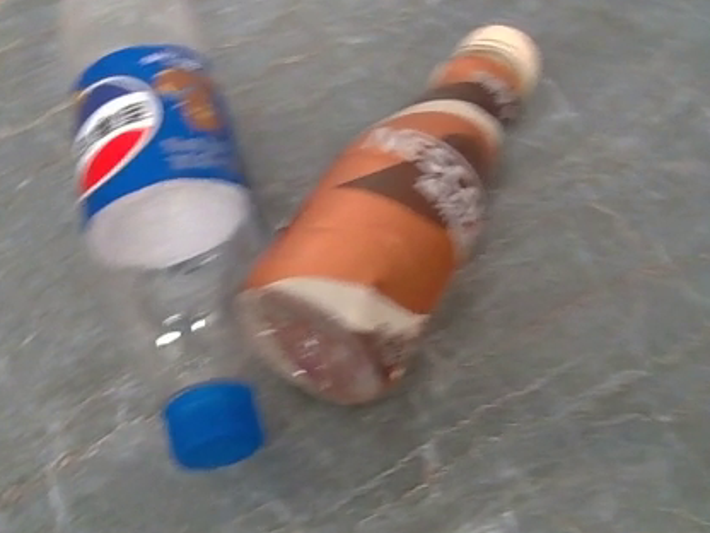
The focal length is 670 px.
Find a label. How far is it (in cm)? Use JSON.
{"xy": [152, 125], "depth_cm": 24.7}
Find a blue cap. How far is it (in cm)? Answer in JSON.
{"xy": [214, 421], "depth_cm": 20.2}
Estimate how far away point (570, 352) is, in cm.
23.0
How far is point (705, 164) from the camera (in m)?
0.252
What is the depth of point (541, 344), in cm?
23.3
